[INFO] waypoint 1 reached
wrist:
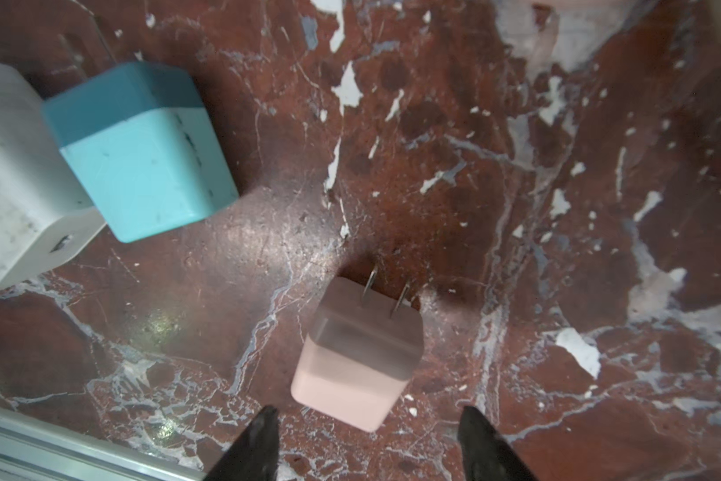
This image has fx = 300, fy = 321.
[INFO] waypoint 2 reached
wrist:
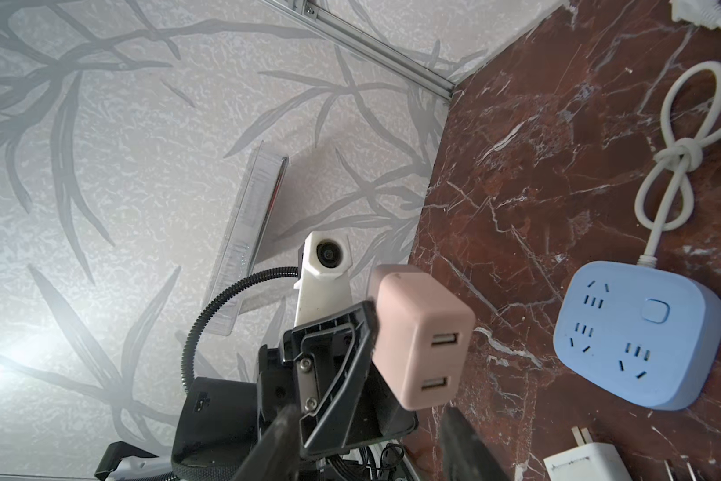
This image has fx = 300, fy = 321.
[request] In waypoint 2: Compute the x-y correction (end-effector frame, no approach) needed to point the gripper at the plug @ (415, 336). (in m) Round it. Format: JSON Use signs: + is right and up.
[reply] {"right_m": 0.02, "up_m": 0.02}
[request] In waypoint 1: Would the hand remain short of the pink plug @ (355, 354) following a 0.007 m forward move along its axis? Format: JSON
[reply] {"answer": true}
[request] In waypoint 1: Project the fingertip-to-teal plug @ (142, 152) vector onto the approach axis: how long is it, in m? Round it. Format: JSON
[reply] {"answer_m": 0.03}
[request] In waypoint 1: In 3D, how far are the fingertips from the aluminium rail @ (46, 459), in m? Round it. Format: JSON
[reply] {"answer_m": 0.26}
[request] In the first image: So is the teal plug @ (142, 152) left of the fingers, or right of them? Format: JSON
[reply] {"answer": "left"}
